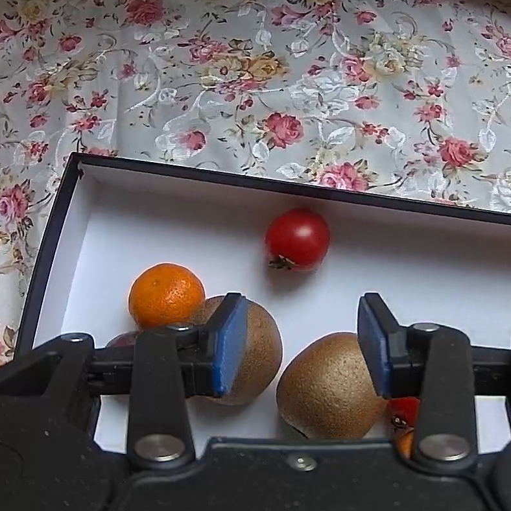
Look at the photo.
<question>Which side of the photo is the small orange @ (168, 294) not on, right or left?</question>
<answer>Right.</answer>
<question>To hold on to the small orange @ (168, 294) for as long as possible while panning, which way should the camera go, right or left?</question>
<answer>Left.</answer>
